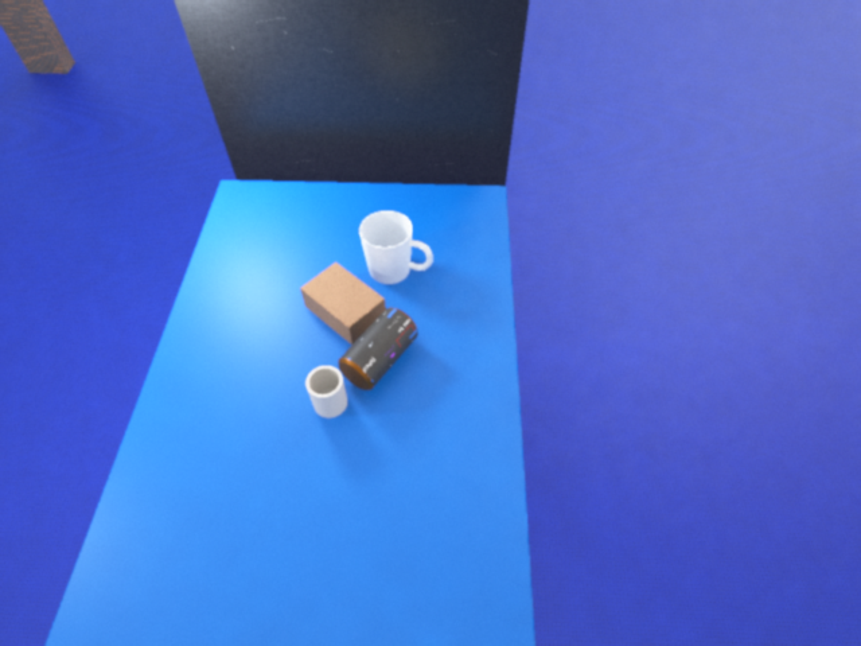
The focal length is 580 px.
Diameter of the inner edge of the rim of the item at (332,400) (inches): 1.7
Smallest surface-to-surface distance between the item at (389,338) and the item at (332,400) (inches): 0.6
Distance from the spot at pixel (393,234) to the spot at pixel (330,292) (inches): 6.5
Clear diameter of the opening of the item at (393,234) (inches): 3.3
